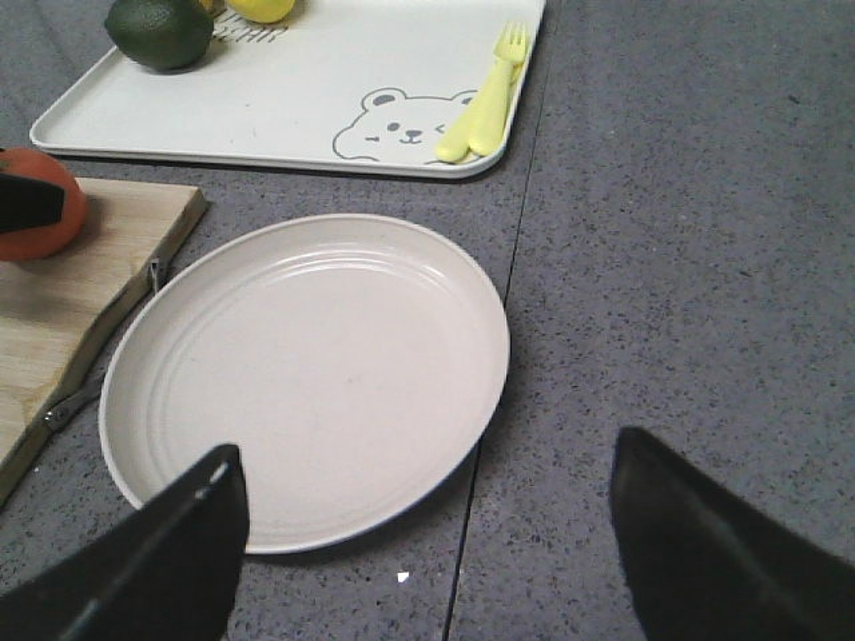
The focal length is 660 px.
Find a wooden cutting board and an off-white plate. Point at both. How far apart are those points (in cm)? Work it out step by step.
Wooden cutting board: at (63, 301), depth ≈ 38.2 cm
Off-white plate: at (337, 343), depth ≈ 35.2 cm
Offset in the image plane ≈ 16.2 cm
Depth offset = 38.2 - 35.2 = 3.0 cm
Straight-line distance = √(offset in the image plane² + depth offset²) = √(16.2² + 3.0²) = 16.5 cm
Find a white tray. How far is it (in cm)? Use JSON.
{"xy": [277, 96], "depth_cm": 52.8}
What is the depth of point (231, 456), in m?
0.107
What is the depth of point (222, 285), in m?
0.377
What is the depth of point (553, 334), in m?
0.341
